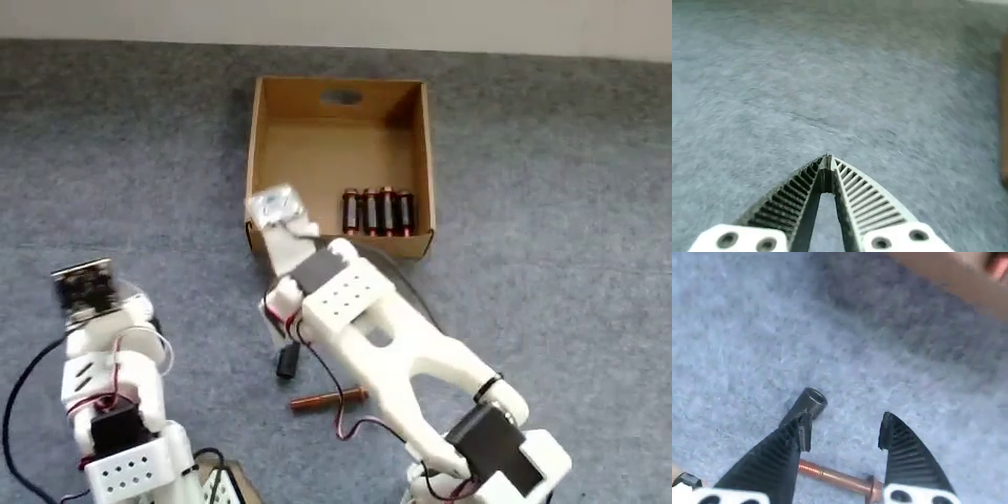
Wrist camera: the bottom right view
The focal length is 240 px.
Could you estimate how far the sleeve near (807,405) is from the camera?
16.3 cm
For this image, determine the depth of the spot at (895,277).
15.0 cm
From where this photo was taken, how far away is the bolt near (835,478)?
17.9 cm
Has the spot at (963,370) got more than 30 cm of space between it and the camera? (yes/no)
No
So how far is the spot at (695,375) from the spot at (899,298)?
15.2 cm
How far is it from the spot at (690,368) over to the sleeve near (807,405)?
8.9 cm
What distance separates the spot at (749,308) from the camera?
15.9 cm
